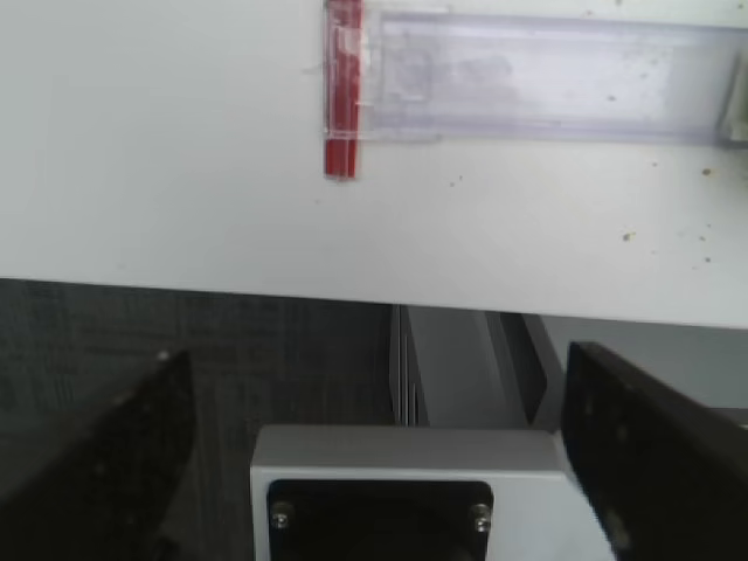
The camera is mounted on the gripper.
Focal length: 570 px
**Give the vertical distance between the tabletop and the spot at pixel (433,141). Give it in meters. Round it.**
0.00 m

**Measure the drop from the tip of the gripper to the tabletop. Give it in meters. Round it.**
0.09 m

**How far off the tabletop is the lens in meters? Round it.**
0.18 m

